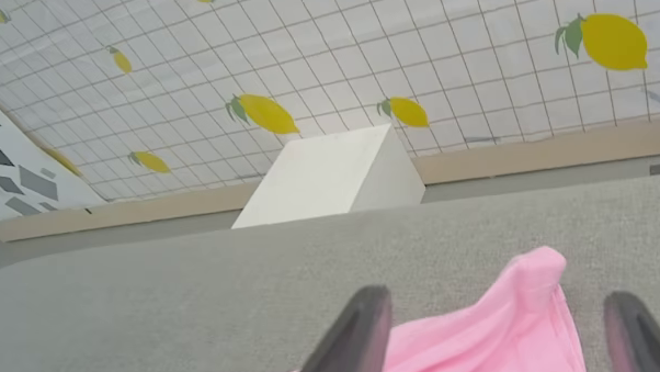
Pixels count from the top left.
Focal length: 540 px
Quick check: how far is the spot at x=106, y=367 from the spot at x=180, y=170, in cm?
85.7 centimetres
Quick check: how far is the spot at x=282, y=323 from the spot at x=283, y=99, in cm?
68.1 centimetres
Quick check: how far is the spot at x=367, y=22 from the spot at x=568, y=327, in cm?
65.2 centimetres
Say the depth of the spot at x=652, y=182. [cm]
28.0 centimetres
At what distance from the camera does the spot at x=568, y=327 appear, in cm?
21.5 centimetres
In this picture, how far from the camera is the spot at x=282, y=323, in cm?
32.5 centimetres
